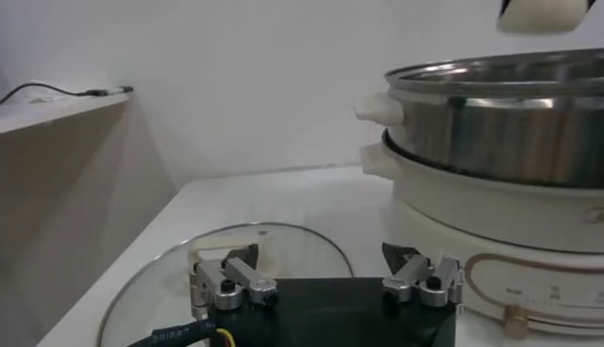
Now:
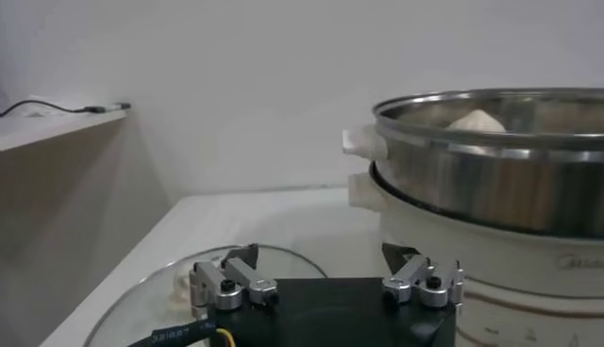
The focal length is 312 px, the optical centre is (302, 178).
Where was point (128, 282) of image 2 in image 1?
[141, 262]
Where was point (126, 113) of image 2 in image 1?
[129, 96]
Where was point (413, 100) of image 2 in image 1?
[427, 68]
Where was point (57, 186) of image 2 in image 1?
[63, 173]
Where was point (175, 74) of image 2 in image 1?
[176, 54]
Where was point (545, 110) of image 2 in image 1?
[565, 72]
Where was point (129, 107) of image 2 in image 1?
[132, 90]
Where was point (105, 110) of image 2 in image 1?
[107, 93]
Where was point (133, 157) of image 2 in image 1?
[138, 142]
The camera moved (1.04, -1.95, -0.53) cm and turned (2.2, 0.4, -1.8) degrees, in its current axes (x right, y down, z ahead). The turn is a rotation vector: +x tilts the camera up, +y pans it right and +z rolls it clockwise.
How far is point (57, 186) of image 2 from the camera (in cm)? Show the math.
In image 1: (63, 173)
Lens distortion: small
Corrected for the turn = (63, 173) rotated by (-2.2, -0.4, 1.8) degrees = (60, 177)
Parallax in y = 177 - 186 = -9 px, too small to triangulate
Estimated depth: about 75.0 cm
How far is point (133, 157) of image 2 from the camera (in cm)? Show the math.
In image 1: (138, 142)
Lens distortion: small
Corrected for the turn = (138, 142) rotated by (-2.2, -0.4, 1.8) degrees = (137, 149)
Parallax in y = 149 - 157 = -8 px, too small to triangulate
Estimated depth: about 71.7 cm
